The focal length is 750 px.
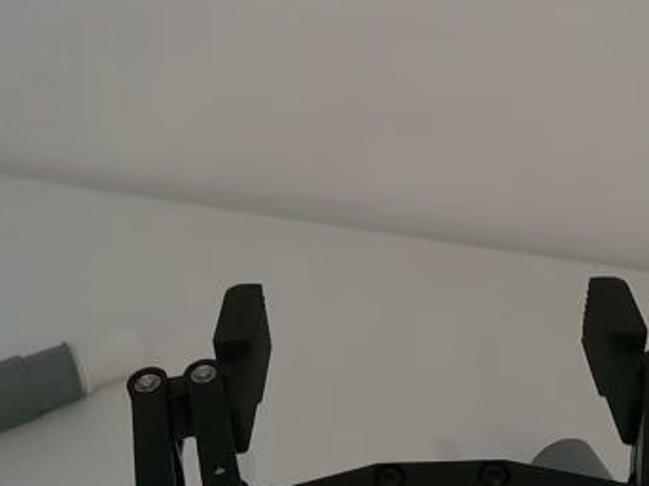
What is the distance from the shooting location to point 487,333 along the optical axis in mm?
399

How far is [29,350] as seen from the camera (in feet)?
1.258

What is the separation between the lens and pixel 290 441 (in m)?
0.336

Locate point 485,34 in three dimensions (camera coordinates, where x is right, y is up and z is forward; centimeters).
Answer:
(8.7, 11.3, 39.4)

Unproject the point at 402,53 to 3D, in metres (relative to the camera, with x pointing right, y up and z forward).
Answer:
(0.044, 0.107, 0.415)

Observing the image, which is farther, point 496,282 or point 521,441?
point 496,282

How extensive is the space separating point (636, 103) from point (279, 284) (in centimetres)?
22.7

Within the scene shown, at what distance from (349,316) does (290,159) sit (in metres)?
0.118

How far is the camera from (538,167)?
0.430m

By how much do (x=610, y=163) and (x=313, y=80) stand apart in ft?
0.592

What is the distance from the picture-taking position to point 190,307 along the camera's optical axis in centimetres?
41.5

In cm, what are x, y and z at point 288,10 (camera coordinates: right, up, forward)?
(-2.0, 13.2, 42.1)

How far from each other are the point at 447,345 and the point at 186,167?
219 mm

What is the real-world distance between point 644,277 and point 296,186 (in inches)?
8.89

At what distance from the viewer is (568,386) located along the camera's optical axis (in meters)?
0.358

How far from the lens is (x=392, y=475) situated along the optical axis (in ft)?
0.380

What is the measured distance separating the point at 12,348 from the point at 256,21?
21.8 centimetres

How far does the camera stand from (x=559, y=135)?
1.360 feet

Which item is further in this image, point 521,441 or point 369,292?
point 369,292

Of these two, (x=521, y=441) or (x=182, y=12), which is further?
(x=182, y=12)

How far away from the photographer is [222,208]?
0.495m
